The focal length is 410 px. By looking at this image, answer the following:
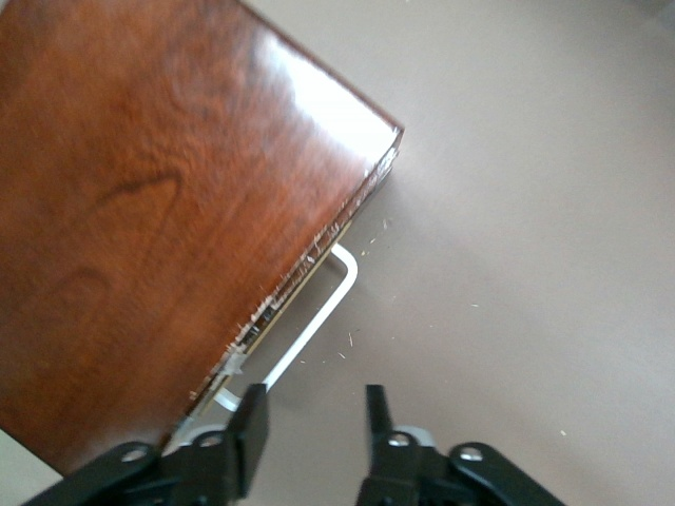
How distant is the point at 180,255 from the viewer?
0.276 meters

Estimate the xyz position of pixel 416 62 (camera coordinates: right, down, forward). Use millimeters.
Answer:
(84, -218, 455)

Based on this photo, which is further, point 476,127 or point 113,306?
point 476,127

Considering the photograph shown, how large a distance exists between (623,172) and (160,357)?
50.1cm

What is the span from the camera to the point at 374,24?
0.454m

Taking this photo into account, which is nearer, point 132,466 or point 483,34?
point 132,466

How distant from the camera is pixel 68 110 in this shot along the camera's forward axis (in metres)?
0.270

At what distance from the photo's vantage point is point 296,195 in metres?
0.267

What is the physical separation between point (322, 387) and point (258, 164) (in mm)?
319

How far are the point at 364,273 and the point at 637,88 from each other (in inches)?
14.27

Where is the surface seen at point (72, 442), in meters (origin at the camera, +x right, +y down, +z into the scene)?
(-0.195, 0.134, 0.293)

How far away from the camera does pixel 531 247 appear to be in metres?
0.466

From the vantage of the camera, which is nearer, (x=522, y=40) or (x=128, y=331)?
(x=128, y=331)

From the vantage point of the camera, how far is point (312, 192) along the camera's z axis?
26.6cm

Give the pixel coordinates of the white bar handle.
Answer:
(316, 316)

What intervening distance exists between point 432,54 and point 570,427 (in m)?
0.462

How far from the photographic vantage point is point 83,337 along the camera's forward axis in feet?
0.937

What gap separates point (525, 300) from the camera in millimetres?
472
